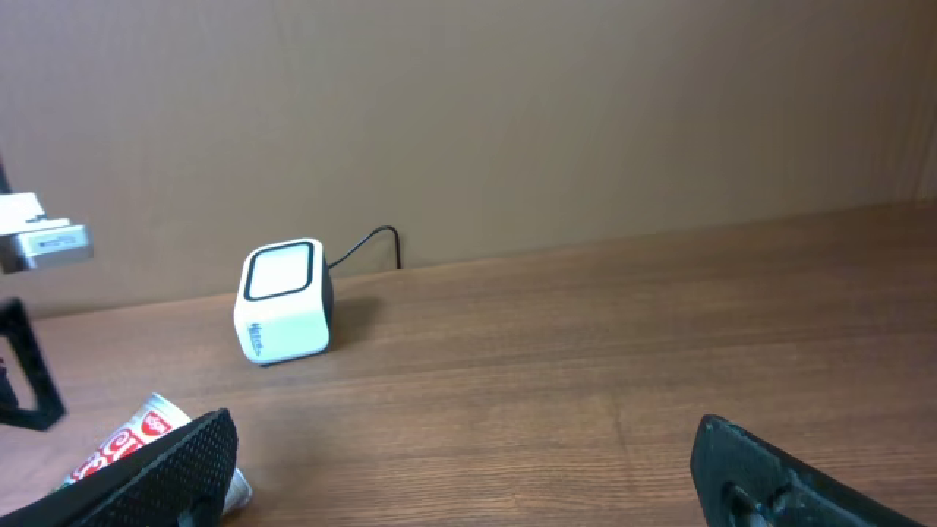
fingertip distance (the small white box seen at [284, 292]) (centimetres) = 43
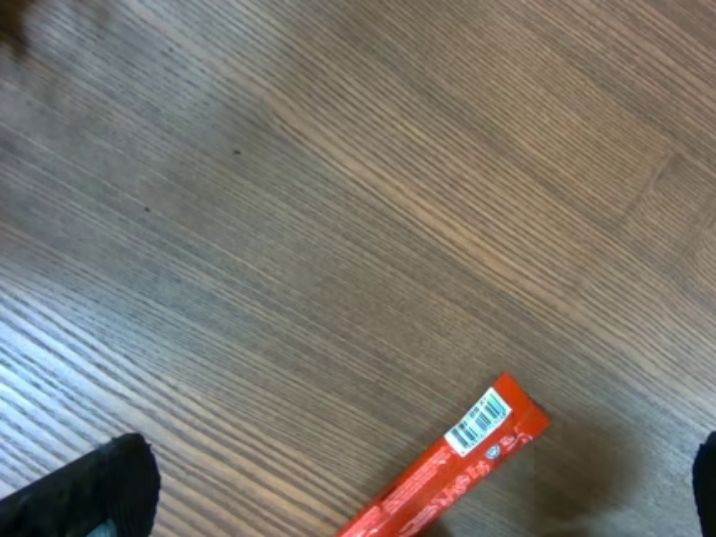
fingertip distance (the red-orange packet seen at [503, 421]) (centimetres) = 17
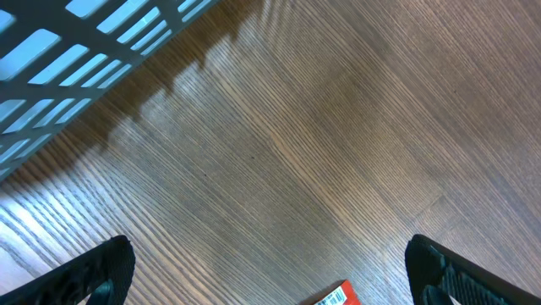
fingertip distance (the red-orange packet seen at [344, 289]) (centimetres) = 22
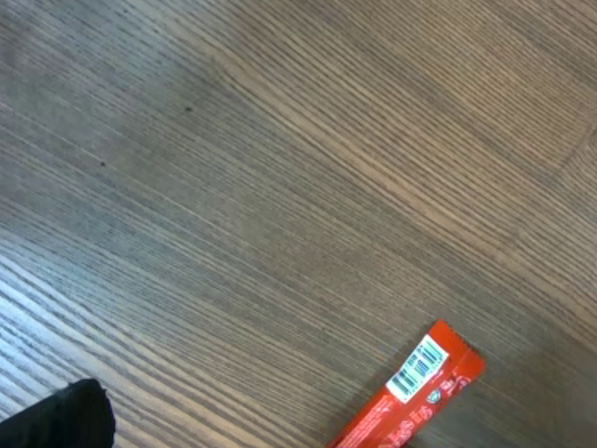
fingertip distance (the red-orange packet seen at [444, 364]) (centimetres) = 17
